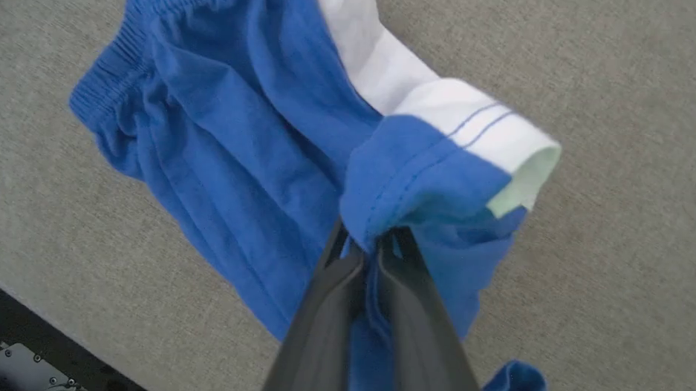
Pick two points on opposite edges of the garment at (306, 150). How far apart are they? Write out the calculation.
True size ~ 13.7 cm
Edge pixels: (207, 259), (403, 46)
Size in the image = sqrt((403 - 207)**2 + (259 - 46)**2) = 289 px
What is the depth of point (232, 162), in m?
0.165
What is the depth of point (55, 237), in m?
0.191
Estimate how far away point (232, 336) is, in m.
0.190
